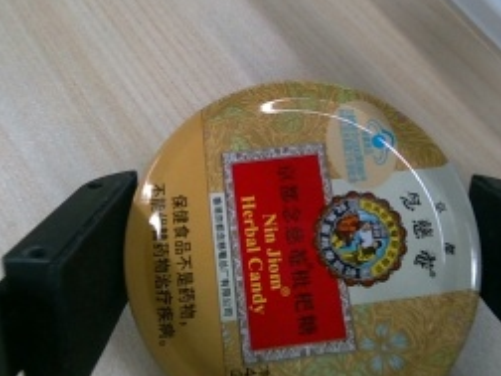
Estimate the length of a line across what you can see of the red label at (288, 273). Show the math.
Actual span ≈ 3.5 cm
Edge pixels: (274, 160), (298, 343)
Apparent span = √((298 − 274)² + (343 − 160)²) = 185 px
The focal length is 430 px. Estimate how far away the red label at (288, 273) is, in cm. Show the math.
Depth = focal length × actual span ÷ apparent span = 430 × 3.5 ÷ 185 = 8.1 cm
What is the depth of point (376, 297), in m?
0.082
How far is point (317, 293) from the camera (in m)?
0.082
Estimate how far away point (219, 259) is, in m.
0.084
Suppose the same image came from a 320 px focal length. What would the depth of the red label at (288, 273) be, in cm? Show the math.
Depth = focal length × actual span ÷ apparent span = 320 × 3.5 ÷ 185 = 6.1 cm
